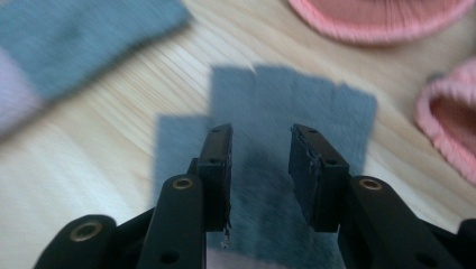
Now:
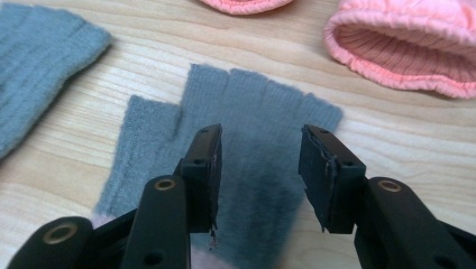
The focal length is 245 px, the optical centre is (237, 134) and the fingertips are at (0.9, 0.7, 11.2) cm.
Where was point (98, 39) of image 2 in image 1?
[173, 12]
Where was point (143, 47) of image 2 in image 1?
[215, 36]
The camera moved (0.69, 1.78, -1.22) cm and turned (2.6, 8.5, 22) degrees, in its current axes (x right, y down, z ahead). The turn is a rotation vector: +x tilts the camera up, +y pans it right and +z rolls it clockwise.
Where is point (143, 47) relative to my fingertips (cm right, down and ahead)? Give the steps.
In image 1: (215, 36)
Lens distortion: small
Without the rotation = (215, 36) rotated by (-2.6, -8.5, -22) degrees = (145, 68)
Shift in y = 68 - 47 = 21 px
Pixels from centre = 68 - 134 = -66 px
Depth = (focal length * move down - pixels from centre * move ahead) / shift = (245 * 1.78 - (-66) * (-1.22)) / 21 = (436.1 - 80.52) / 21 = 355.58 / 21 = 16.9 cm
Right of the camera = (x - centre x) * depth / focal length = (143 - 237) * 16.9 / 245 = -6.5 cm
Down from the camera = (y - centre y) * depth / focal length = (47 - 134) * 16.9 / 245 = -6.0 cm
Offset = (right, down, depth) - fingertips = (-6.5, -6.0, 16.9) - (0.9, 0.7, 11.2) = (-7.4, -6.7, 5.7) cm
Between the fingers? no
